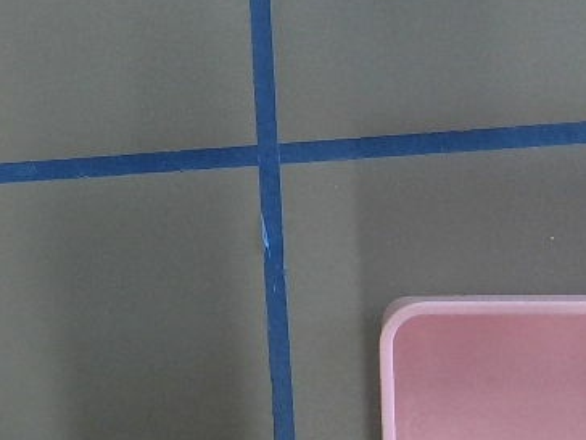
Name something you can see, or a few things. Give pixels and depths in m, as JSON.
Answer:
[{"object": "pink bin", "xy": [565, 426], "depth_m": 0.350}]

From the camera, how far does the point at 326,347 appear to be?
1.177ft

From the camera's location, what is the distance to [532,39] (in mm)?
353

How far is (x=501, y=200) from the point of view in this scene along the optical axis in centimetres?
35.5

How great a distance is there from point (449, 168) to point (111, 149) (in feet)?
0.534

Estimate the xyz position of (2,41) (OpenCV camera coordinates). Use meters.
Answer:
(-0.147, -0.091, 0.362)

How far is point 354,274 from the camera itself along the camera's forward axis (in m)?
0.358

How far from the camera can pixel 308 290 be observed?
359 millimetres

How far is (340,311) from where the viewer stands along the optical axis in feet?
1.175

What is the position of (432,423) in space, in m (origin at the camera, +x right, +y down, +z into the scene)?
(0.063, 0.092, 0.353)

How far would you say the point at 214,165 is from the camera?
1.180 feet

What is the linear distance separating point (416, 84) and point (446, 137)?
0.029 meters

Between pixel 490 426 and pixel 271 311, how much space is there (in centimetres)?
11.1

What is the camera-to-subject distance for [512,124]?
354mm

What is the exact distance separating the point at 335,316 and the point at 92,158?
141 millimetres
